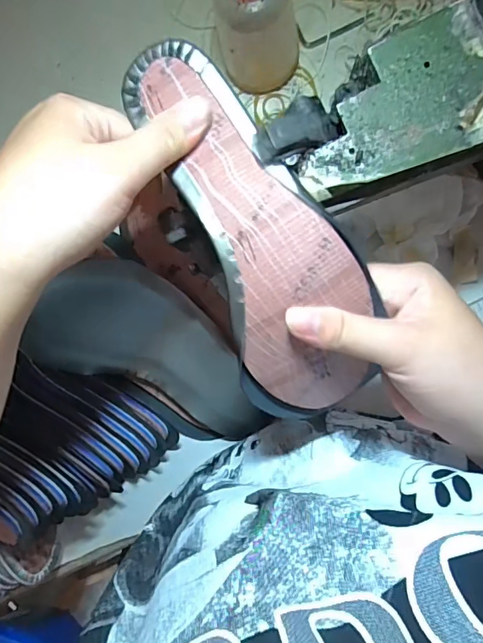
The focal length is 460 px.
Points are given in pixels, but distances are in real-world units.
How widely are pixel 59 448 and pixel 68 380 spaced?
2.23 inches

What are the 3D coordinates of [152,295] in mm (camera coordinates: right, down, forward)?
(-72, -21, 370)

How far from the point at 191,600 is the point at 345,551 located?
2.99 inches

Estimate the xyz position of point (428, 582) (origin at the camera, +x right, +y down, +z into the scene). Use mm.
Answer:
(71, 100, 176)

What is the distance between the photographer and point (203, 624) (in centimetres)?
19.3

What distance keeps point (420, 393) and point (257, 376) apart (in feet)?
0.284

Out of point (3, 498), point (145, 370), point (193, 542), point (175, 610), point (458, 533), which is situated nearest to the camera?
point (458, 533)

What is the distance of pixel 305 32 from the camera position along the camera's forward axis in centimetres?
39.7

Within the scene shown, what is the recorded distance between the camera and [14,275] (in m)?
0.179

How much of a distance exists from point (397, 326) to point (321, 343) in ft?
0.125

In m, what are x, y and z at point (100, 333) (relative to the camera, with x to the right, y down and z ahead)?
(-0.112, 0.009, 0.363)

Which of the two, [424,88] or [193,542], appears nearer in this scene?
[424,88]

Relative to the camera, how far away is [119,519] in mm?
444

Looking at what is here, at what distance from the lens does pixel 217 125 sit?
23.0 cm

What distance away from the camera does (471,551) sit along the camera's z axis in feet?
0.593

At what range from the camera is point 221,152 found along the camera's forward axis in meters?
0.230

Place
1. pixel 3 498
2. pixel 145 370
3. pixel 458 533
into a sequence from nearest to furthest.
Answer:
pixel 458 533
pixel 3 498
pixel 145 370

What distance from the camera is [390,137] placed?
0.751 feet

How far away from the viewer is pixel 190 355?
0.400 m

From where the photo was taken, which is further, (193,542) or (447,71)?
(193,542)

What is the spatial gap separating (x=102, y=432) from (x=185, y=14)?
371mm

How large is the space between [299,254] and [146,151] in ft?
0.283

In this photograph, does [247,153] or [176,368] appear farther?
[176,368]
